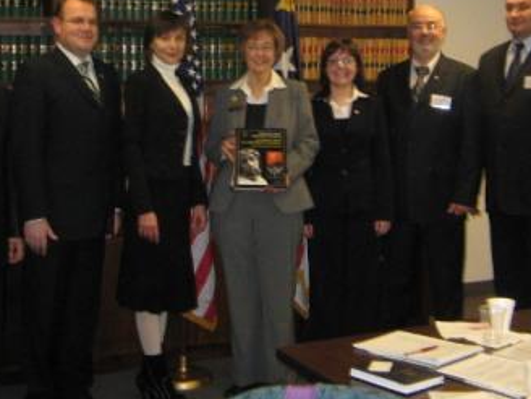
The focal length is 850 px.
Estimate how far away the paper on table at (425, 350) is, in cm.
226.2
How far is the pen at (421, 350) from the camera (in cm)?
223.6
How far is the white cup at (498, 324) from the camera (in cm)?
235.2
